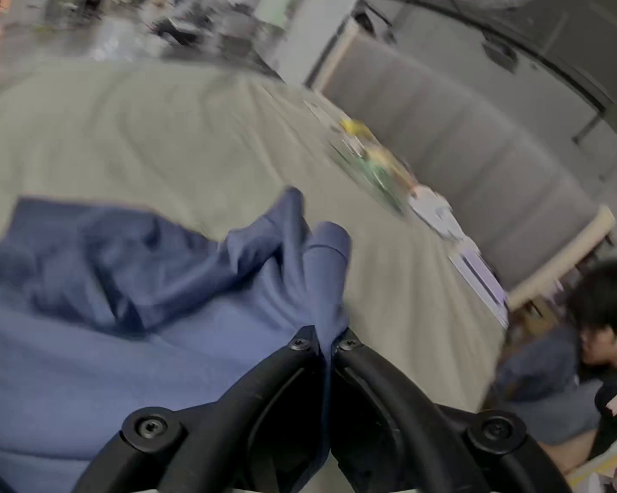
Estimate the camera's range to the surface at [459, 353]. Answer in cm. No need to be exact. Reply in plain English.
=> Measured from the camera, the surface at [459, 353] is 29 cm away.
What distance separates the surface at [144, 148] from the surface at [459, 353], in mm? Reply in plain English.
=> A string stretched from the surface at [144, 148] to the surface at [459, 353] would measure 530 mm.
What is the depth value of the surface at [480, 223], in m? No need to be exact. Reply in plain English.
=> The distance from the camera to the surface at [480, 223] is 0.55 m.
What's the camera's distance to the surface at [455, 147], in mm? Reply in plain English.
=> The z-distance from the camera to the surface at [455, 147] is 553 mm.
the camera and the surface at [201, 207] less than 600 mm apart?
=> yes
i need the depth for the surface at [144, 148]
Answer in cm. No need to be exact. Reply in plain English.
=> The distance from the camera to the surface at [144, 148] is 27 cm.
